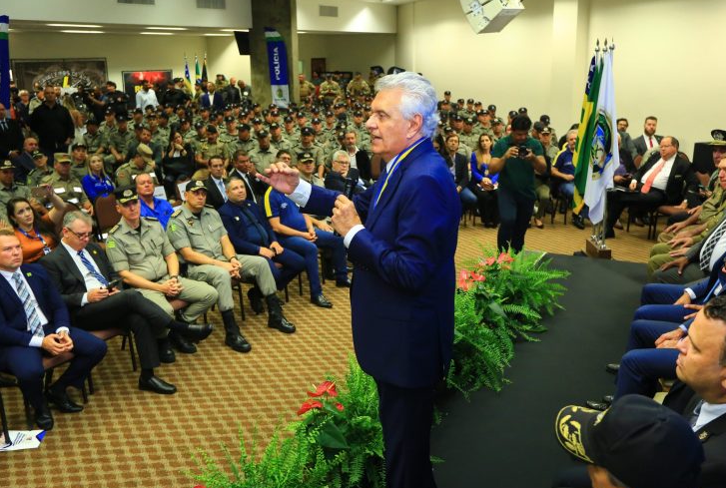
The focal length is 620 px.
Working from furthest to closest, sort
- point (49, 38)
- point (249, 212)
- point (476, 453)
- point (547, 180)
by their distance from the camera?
point (49, 38) > point (547, 180) > point (249, 212) > point (476, 453)

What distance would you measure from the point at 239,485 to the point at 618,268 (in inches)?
159

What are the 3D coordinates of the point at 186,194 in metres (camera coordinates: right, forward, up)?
(-1.39, 4.94, 0.39)

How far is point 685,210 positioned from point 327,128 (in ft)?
18.9

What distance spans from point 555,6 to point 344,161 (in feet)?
26.2

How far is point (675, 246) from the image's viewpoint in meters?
4.76

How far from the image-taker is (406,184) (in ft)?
5.71

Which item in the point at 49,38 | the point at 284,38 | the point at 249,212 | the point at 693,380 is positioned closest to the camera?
the point at 693,380

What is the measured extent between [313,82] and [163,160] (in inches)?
555

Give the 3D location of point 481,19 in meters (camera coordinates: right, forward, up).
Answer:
(1.25, 6.50, 2.35)

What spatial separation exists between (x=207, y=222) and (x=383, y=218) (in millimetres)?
3421

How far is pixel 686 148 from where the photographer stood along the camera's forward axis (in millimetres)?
10150

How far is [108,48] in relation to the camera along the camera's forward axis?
18225 mm

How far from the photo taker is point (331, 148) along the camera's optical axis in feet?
29.7

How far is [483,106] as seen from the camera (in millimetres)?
15866

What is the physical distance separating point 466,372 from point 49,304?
2.45 metres

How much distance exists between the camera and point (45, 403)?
11.8ft

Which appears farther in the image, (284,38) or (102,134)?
(284,38)

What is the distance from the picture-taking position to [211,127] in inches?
333

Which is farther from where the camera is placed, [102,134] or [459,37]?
[459,37]

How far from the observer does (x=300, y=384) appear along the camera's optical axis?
4066 millimetres

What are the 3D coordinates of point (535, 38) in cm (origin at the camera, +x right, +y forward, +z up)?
(383, 1373, 455)

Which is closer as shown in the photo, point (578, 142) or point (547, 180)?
point (578, 142)
